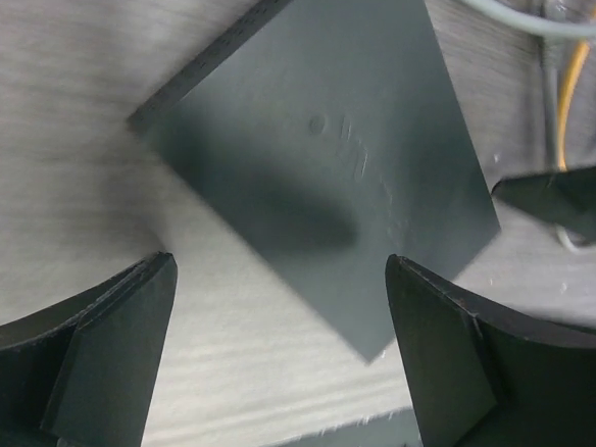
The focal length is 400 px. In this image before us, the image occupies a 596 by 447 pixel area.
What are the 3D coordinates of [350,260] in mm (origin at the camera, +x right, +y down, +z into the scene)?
(22, 15, 168)

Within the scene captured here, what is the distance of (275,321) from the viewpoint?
0.197 meters

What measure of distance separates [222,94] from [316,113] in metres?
0.033

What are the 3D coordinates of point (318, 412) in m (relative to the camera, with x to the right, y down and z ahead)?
(0.013, 0.116, 0.247)

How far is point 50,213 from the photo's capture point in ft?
0.419

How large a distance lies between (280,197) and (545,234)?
0.239m

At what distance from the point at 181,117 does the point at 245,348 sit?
0.404 ft

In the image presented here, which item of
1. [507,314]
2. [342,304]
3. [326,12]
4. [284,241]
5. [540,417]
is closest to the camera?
[540,417]

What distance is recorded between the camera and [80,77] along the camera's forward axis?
11.6 centimetres

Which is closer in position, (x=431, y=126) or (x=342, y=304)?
(x=431, y=126)

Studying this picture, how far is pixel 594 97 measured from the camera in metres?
0.248

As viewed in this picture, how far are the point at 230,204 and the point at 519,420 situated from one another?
0.095m

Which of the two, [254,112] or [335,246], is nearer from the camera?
[254,112]

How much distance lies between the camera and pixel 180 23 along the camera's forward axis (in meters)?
0.123

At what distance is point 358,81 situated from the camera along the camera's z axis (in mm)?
133

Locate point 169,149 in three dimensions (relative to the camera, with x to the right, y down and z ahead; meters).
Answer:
(-0.036, -0.021, 0.113)

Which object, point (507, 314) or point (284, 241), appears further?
point (284, 241)

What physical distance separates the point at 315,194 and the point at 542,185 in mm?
135

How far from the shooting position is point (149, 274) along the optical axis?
0.124 meters

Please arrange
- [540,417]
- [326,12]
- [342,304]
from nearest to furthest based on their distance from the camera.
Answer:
[540,417] → [326,12] → [342,304]

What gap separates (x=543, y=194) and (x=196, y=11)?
18.9cm

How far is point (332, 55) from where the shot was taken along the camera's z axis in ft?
0.410

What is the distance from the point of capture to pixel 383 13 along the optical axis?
0.419ft
